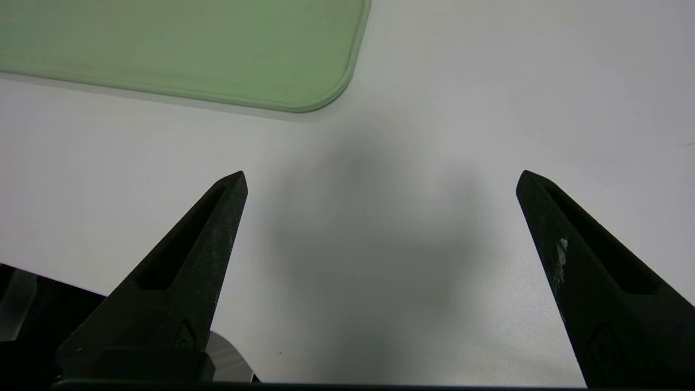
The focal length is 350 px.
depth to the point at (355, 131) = 222 mm
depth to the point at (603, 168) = 189 mm
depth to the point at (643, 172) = 185 mm
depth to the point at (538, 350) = 175 mm
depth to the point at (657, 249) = 176 mm
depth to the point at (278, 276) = 210 mm
